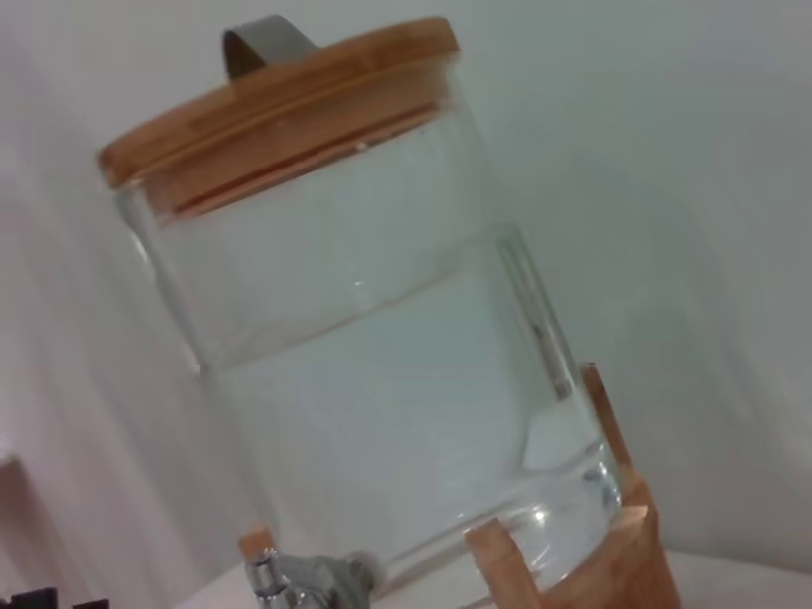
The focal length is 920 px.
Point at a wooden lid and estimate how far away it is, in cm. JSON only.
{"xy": [277, 93], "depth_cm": 33.7}
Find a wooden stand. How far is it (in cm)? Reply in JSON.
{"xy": [626, 574], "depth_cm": 38.2}
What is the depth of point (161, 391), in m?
1.09
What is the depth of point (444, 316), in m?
0.36
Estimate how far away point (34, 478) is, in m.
1.64
